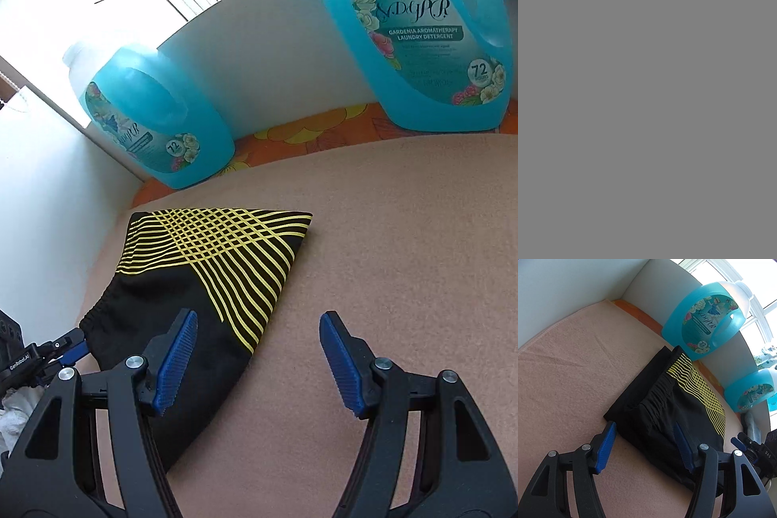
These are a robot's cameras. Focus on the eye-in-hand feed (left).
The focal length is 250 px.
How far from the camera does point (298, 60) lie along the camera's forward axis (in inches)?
7.80

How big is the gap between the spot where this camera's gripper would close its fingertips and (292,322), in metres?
0.033

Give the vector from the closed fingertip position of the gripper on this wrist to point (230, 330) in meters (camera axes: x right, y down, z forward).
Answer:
(-0.020, 0.018, 0.041)

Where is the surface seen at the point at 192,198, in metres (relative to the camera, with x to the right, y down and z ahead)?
(-0.085, -0.078, 0.304)

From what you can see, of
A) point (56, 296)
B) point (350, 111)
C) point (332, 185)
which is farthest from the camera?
point (56, 296)

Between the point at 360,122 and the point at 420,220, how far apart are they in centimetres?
14.3

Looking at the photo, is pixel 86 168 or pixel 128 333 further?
pixel 86 168

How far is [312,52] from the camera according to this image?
7.20 inches

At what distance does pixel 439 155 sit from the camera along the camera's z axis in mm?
146

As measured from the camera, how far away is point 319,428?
0.373 ft

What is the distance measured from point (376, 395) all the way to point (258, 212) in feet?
0.537

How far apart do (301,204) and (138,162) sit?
0.262m

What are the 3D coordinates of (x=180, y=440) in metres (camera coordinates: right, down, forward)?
(-0.057, 0.133, 0.137)

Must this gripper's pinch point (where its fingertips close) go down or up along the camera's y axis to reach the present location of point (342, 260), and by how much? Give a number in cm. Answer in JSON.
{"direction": "up", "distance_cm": 3.2}

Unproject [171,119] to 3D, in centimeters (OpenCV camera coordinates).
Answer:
(-10.3, -16.6, 24.6)

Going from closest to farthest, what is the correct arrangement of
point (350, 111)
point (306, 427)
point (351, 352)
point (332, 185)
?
1. point (351, 352)
2. point (306, 427)
3. point (332, 185)
4. point (350, 111)

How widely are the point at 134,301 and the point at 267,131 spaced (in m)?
0.272

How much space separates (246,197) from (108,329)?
22.7 cm

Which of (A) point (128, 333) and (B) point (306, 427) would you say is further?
(A) point (128, 333)

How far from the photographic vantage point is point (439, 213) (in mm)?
131

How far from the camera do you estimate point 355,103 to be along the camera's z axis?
22.9 centimetres

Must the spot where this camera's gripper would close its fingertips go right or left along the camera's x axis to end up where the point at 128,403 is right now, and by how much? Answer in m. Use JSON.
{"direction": "left", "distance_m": 0.036}

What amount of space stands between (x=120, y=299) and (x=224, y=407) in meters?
0.197

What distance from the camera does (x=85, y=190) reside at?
1.292 feet

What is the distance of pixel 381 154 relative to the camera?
0.583ft

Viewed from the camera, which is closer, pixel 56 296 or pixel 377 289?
pixel 377 289

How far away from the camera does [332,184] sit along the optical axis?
0.192 meters
